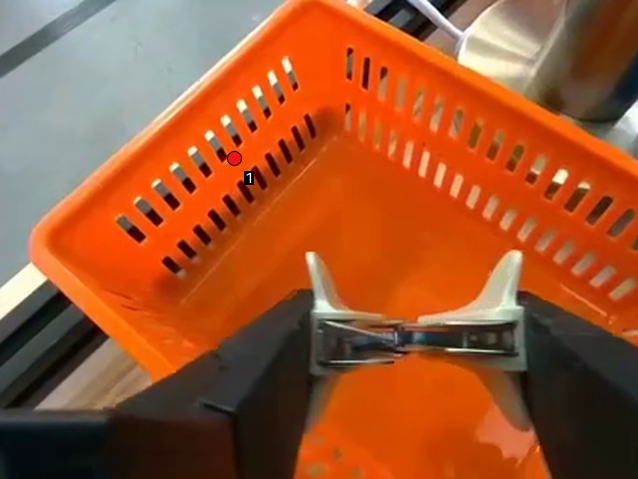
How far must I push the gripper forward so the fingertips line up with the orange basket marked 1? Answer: approx. 6.6 cm
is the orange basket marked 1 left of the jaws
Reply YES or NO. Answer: YES
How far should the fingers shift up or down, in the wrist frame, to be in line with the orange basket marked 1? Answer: up: 2.5 cm
